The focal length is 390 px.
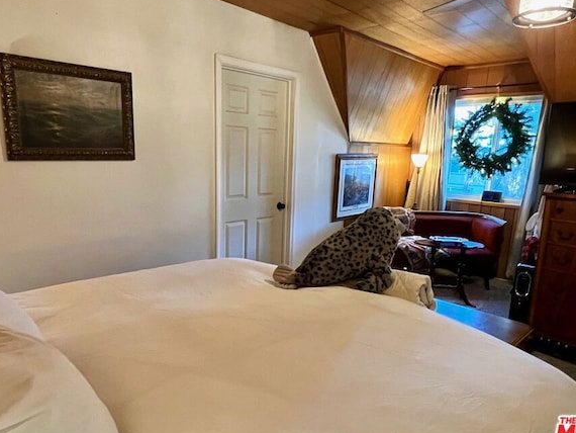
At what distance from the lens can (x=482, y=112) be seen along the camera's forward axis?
4551 mm

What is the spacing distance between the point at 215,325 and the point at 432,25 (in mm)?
3046

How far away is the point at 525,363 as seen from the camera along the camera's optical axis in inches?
47.4

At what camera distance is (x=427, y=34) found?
3.46m

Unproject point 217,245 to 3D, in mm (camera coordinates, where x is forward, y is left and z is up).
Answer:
(3092, 560, -228)

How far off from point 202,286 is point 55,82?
1.41m

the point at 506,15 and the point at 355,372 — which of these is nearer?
the point at 355,372

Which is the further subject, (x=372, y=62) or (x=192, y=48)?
(x=372, y=62)

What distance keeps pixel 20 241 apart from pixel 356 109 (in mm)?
3116

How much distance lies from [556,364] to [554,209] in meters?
1.08

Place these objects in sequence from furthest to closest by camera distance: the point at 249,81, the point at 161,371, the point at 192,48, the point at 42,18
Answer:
the point at 249,81
the point at 192,48
the point at 42,18
the point at 161,371

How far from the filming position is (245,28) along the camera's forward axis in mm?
3006

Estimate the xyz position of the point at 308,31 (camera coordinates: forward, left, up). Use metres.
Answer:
(3.47, -0.19, 1.66)

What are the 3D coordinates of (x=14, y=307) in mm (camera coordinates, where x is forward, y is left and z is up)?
(1215, 856, -283)

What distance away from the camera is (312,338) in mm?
1299

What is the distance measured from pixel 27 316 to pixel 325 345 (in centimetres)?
96

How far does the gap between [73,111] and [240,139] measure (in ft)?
4.40

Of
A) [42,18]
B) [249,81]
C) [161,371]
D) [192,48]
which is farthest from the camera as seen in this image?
[249,81]

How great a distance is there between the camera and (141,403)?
945 millimetres

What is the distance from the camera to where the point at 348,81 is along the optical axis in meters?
3.62

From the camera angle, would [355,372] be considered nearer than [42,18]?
Yes

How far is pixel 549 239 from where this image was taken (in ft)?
9.29

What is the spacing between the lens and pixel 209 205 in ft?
9.84
